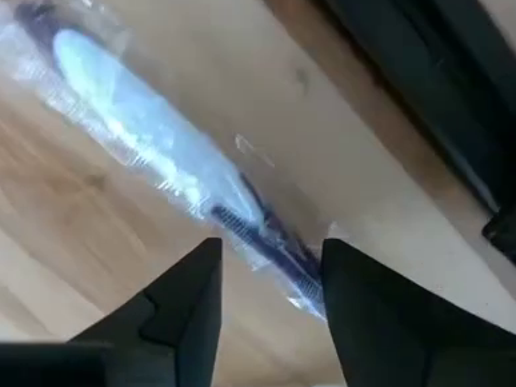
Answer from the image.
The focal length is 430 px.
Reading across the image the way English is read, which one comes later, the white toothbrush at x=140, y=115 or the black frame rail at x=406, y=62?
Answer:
the black frame rail
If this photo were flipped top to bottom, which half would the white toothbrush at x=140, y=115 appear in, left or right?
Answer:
left
